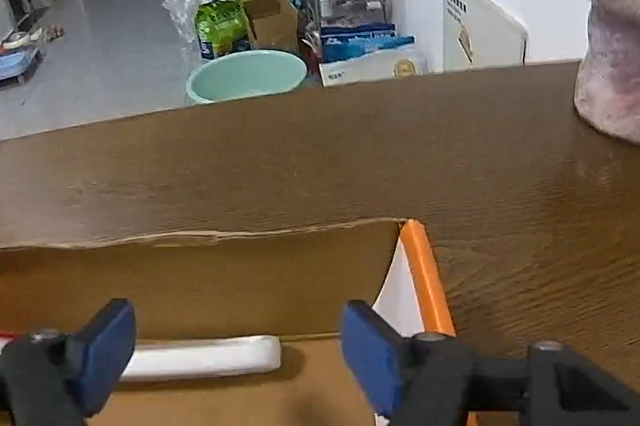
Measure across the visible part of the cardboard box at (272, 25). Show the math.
True size ~ 19.7 cm
Edge pixels: (248, 26), (297, 24)
Size in pixels = sqrt((297 - 248)**2 + (26 - 24)**2) = 49 px
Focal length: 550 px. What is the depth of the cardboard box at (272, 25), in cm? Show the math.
Depth = focal length * true size / size in pixels = 550 * 19.7 / 49 = 221.1 cm
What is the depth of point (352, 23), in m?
1.832
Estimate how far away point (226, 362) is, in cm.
22.5
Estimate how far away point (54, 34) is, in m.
3.205
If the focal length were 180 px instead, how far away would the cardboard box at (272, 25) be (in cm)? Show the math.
Depth = focal length * true size / size in pixels = 180 * 19.7 / 49 = 72.4 cm
